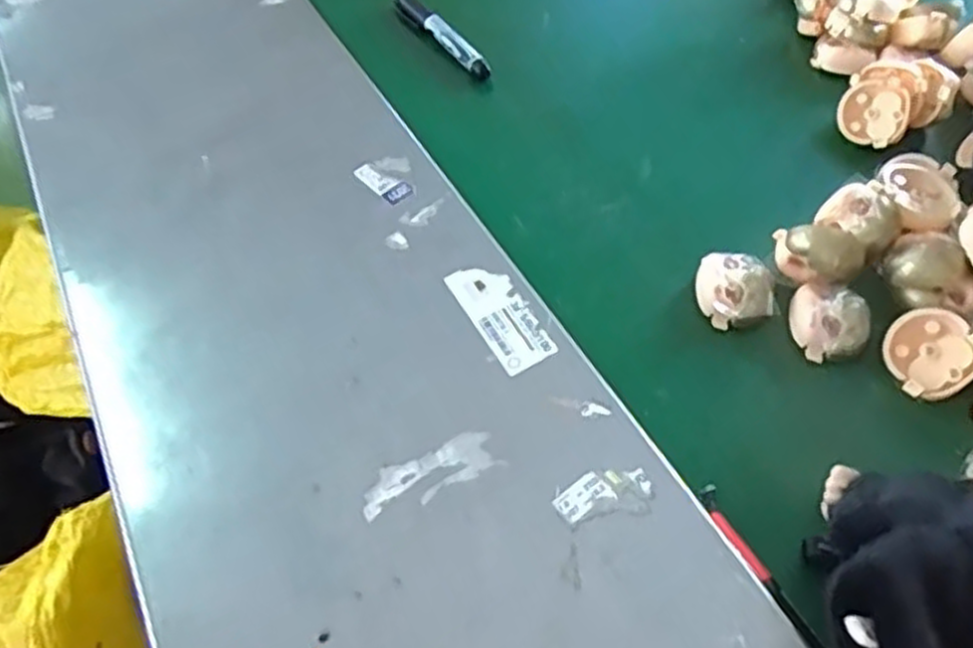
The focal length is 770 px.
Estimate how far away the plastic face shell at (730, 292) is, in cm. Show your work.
Edges: (693, 291), (774, 291)
Real size ~ 4.9 cm
Size in the image = 774 - 693 = 81 px
Distance from the camera = focal length * real size / size in the image = 770 * 4.9 / 81 = 46.6 cm
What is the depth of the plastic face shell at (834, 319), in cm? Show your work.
Edges: (788, 324), (871, 324)
Real size ~ 4.8 cm
Size in the image = 871 - 788 = 83 px
Distance from the camera = focal length * real size / size in the image = 770 * 4.8 / 83 = 44.5 cm
